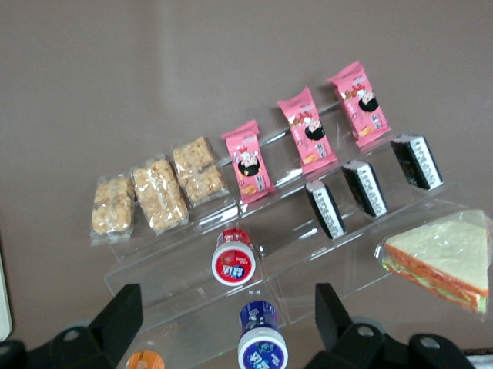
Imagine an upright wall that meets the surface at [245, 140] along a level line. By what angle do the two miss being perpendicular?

15 degrees

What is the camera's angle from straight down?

7 degrees

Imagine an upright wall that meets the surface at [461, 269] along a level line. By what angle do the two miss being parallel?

26 degrees

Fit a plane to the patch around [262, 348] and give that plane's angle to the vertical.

84 degrees

